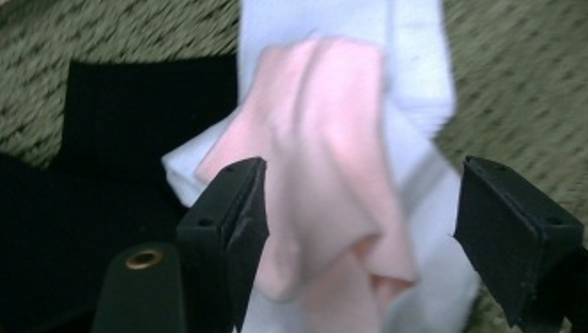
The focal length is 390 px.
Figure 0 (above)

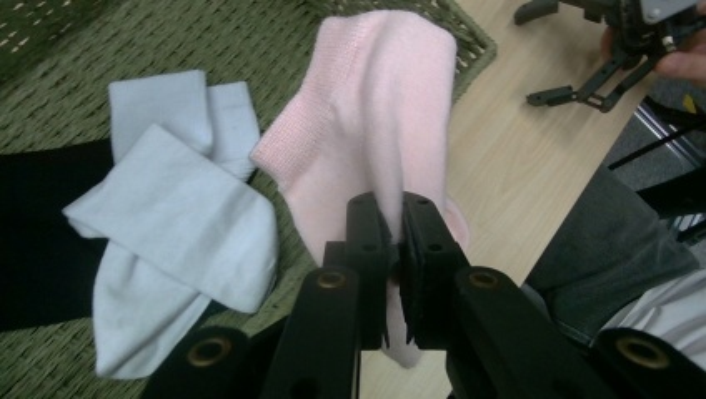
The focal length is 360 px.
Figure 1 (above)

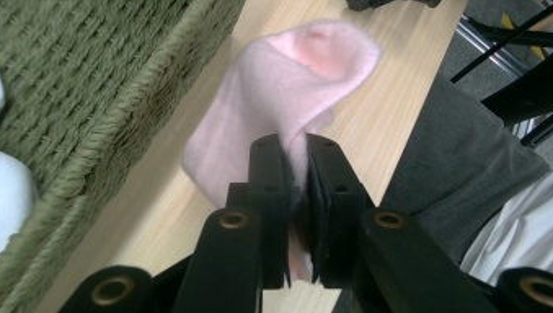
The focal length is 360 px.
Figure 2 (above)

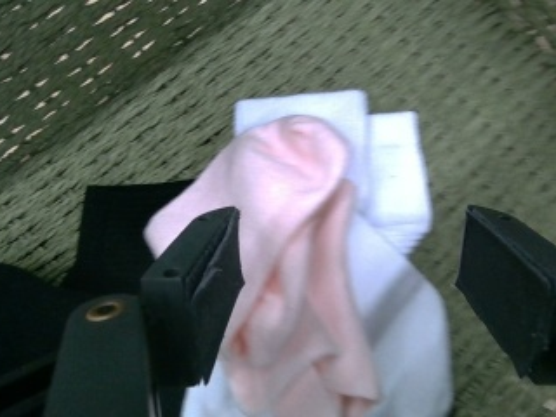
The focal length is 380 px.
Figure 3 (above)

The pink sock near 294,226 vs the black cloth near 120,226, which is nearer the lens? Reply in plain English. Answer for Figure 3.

the pink sock

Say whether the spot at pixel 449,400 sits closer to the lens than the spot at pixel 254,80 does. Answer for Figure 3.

Yes

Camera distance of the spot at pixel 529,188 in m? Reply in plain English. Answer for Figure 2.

I'd say 0.407 m.

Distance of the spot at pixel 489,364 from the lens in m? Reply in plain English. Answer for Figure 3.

0.184 m.

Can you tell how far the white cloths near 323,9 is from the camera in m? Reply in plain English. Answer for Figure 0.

It's roughly 0.177 m from the lens.

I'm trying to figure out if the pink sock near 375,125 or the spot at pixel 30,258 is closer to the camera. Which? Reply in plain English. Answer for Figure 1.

The pink sock near 375,125 is nearer.

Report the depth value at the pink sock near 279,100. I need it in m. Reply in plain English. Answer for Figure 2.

0.121 m or so.

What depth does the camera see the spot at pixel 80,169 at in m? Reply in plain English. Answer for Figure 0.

It's about 0.173 m away.

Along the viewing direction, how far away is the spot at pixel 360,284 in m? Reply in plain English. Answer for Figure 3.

It's 0.171 m away.

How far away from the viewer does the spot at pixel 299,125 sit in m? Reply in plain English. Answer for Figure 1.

0.138 m.

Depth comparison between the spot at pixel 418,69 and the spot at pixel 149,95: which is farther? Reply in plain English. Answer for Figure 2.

the spot at pixel 418,69

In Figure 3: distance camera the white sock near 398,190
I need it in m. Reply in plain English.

Maybe 0.198 m.

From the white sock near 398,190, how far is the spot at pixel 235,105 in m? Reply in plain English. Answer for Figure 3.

Just about 0.103 m.

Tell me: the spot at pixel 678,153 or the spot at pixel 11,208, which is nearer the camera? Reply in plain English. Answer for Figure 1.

It's the spot at pixel 11,208.

